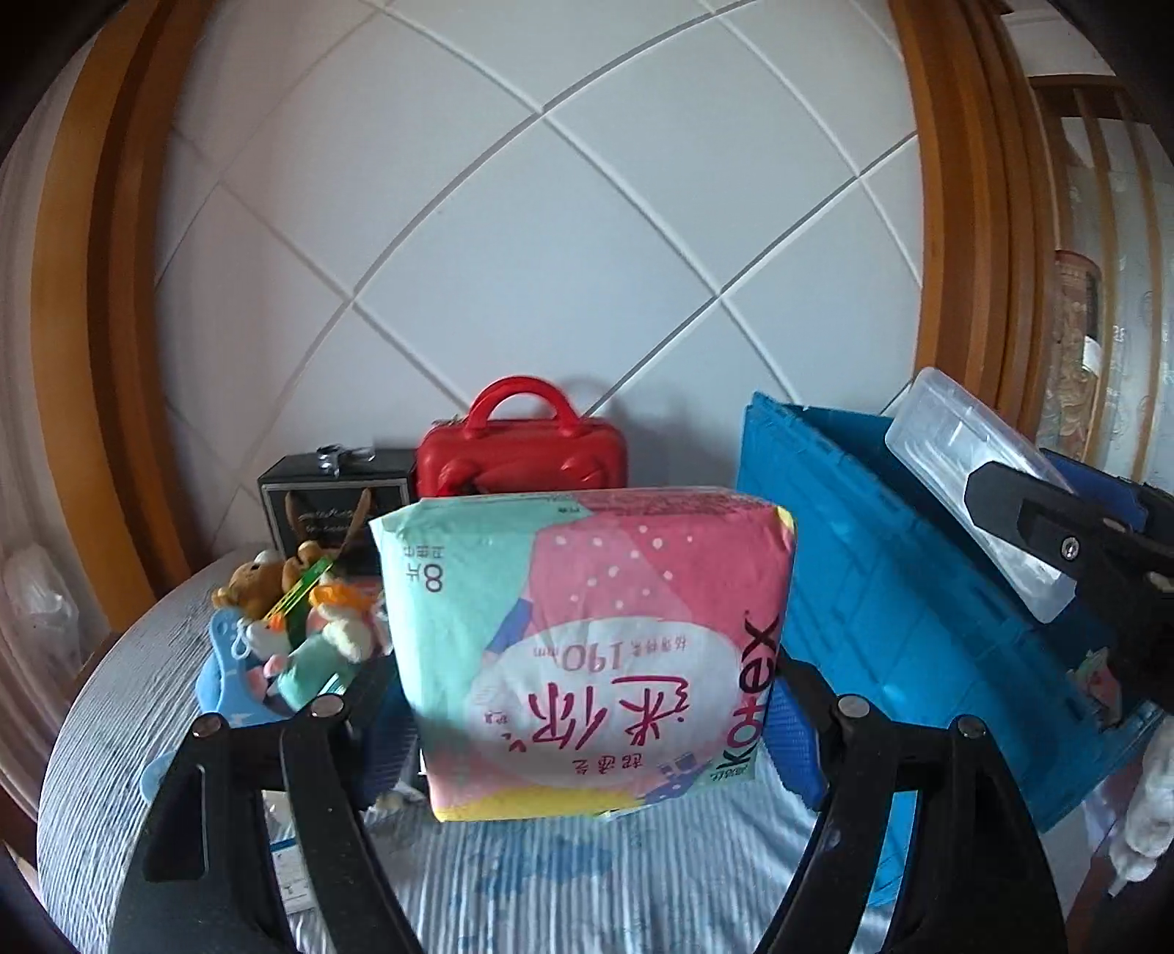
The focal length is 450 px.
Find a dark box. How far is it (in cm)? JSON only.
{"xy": [315, 488], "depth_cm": 59.4}
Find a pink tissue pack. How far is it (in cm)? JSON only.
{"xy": [585, 647], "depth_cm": 8.0}
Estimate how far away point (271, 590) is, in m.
0.483
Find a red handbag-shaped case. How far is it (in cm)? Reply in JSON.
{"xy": [564, 452], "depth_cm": 59.0}
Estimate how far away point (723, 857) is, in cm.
29.0
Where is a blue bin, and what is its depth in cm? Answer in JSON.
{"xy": [899, 607], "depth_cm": 22.3}
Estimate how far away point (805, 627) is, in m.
0.351
